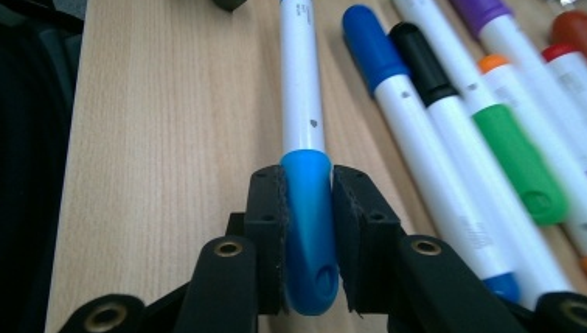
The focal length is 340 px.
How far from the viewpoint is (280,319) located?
107mm

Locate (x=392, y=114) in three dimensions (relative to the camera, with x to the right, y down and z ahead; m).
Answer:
(0.039, -0.021, 0.136)

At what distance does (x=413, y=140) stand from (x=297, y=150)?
50mm

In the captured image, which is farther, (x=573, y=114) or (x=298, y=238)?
(x=573, y=114)

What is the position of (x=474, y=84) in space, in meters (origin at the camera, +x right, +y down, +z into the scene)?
(0.074, -0.034, 0.142)

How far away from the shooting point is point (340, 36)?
169 mm

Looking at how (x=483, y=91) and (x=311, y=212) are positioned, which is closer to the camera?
(x=311, y=212)

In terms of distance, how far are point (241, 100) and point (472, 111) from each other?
95 millimetres

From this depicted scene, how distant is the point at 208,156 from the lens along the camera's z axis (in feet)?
0.432

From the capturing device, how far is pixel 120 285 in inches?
4.21

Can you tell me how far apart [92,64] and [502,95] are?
0.179 meters

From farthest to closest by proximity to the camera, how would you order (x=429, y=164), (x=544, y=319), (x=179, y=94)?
(x=179, y=94), (x=429, y=164), (x=544, y=319)

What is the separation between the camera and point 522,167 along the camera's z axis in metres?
0.125

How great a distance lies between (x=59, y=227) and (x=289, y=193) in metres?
0.084

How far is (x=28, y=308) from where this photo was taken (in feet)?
0.421

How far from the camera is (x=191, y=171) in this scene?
12.8 centimetres

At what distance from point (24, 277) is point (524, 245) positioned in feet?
0.606

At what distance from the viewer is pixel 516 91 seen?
0.143 meters

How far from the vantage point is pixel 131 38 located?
15.7 cm

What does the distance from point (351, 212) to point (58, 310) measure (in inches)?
3.82

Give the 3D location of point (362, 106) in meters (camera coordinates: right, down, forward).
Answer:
(0.030, -0.026, 0.150)

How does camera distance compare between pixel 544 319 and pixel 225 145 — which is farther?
pixel 225 145

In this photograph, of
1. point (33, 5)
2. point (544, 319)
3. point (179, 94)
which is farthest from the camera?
point (33, 5)
